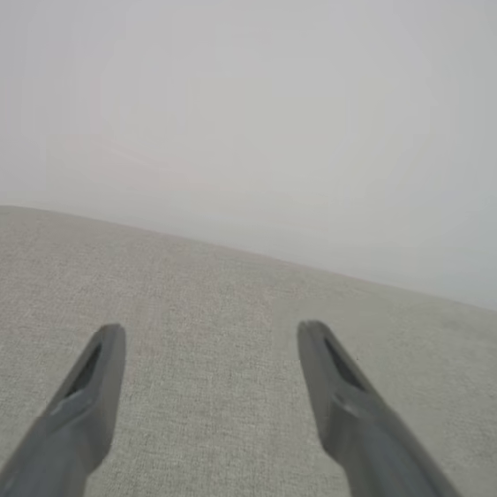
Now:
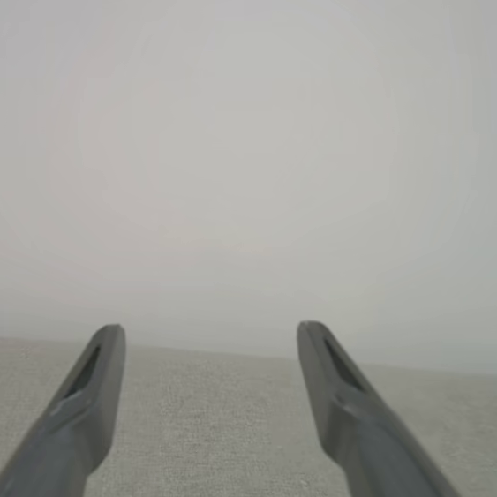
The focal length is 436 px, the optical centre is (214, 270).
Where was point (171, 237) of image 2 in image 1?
[260, 154]
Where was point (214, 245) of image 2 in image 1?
[296, 165]
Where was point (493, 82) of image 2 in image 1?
out of view
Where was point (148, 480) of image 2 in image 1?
[242, 310]
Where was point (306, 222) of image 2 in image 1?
[383, 152]
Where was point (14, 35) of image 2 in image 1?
out of view
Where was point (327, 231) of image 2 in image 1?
[400, 163]
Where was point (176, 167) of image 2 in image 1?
[274, 89]
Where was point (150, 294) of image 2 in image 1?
[234, 203]
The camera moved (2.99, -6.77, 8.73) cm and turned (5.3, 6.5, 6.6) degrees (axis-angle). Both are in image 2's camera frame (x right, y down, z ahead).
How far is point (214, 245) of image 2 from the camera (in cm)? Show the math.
Match in image 1: (296, 165)
Lens distortion: small
With the camera's turn undone = (296, 165) rotated by (-5.3, -6.5, -6.6) degrees = (235, 202)
Shift in y = 202 − 245 = -43 px
Pixels from centre = 202 − 270 = -68 px
Depth = (focal length × move down − pixels from centre × move ahead) / shift = (436 × (-6.77) − (-68) × 8.73) / (-43) = (-2951.72 − (-593.64)) / (-43) = -2358.08 / (-43) = 54.8 cm
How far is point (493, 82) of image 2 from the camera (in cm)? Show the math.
Match in image 1: out of view, so can't triangulate
Estimated depth ≈ 49.1 cm
